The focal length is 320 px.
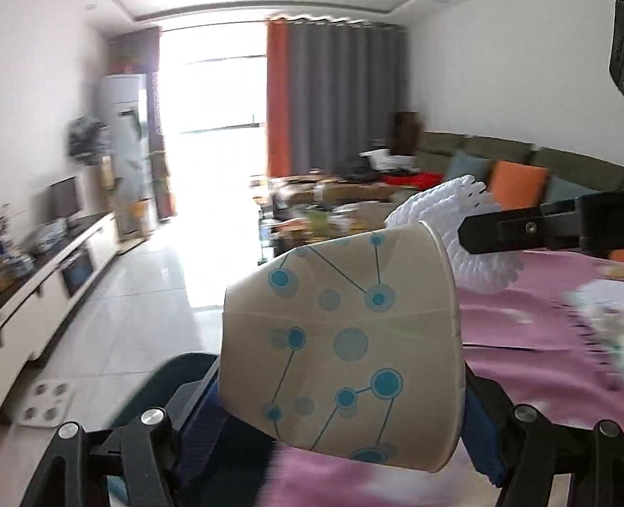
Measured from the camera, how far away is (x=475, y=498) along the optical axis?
111 millimetres

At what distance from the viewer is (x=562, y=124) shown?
5.167 ft

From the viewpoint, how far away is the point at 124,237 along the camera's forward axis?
2849mm

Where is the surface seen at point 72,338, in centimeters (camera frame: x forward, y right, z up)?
(139.4, -137.7, -45.6)

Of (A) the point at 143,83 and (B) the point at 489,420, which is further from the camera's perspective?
(A) the point at 143,83

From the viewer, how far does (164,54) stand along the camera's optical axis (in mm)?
3038

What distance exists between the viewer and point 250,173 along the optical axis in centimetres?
394.3

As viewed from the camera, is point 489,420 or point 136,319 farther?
point 136,319

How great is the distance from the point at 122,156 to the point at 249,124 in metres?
1.60

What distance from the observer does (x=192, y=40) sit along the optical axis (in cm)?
305.3

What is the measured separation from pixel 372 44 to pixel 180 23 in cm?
231.4

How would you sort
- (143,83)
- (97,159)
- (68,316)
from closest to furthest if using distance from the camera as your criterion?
(68,316) < (97,159) < (143,83)

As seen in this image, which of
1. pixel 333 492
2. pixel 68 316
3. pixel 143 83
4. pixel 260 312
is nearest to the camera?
pixel 260 312

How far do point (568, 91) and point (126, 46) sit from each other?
4247mm

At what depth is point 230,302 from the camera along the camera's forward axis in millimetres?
94

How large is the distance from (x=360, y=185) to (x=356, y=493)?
2.46 meters

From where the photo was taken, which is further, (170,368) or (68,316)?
(68,316)

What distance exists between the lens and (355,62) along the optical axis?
335.1cm

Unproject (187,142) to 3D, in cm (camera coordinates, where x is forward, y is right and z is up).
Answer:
(359.4, -155.9, 137.6)

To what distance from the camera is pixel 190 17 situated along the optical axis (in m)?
2.64

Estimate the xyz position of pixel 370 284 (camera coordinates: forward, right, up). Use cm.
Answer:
(8.1, 1.5, -0.8)

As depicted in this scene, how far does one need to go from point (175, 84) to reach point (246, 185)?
64.56 inches

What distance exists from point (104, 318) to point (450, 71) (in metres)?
3.69
